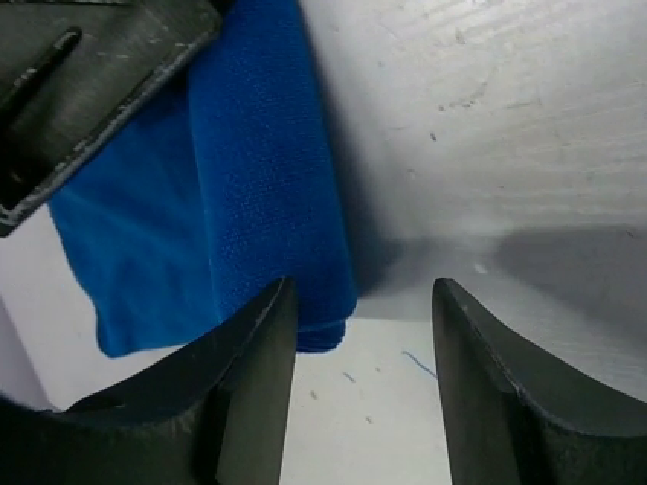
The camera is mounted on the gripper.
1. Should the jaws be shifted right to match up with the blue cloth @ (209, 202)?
No
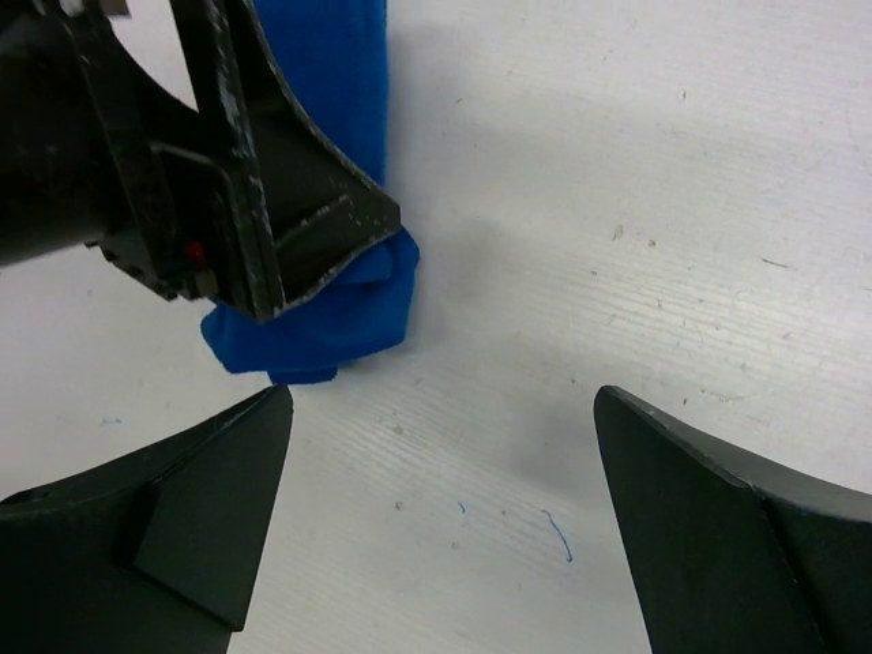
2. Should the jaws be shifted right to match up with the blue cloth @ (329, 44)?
No
